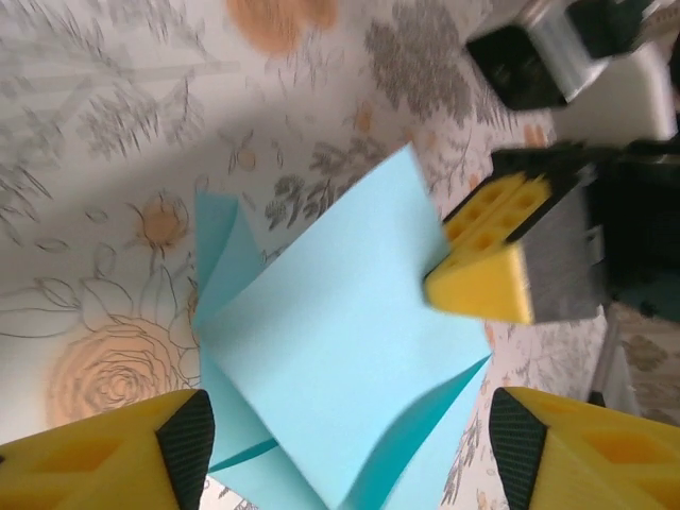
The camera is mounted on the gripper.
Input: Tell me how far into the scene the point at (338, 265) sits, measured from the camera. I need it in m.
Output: Around 0.142 meters.
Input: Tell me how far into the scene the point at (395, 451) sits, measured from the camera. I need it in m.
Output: Around 0.165 meters.
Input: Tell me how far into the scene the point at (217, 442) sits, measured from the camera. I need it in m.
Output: Around 0.149 meters.
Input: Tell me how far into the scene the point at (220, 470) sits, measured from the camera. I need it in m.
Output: Around 0.148 meters.
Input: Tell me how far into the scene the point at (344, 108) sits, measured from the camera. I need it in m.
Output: Around 0.228 meters.
